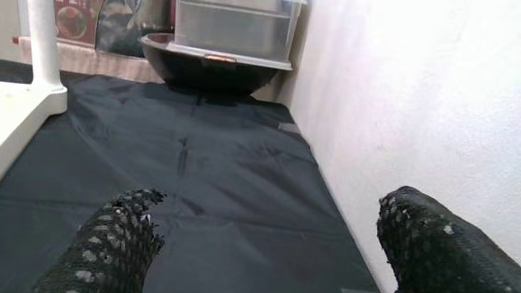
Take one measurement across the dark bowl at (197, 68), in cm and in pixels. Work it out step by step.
True size ≈ 29.2 cm
Edges: (143, 50), (258, 89)
Size in the image = sqrt((258 - 143)^2 + (89 - 50)^2) = 121 px
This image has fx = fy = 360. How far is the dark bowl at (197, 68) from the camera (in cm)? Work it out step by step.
Depth = focal length * true size / size in the image = 360 * 29.2 / 121 = 86.9 cm
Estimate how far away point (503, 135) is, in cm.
23.1
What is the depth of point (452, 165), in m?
0.273
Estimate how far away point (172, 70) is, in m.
0.845
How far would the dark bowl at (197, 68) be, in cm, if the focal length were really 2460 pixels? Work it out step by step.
Depth = focal length * true size / size in the image = 2460 * 29.2 / 121 = 593.7 cm
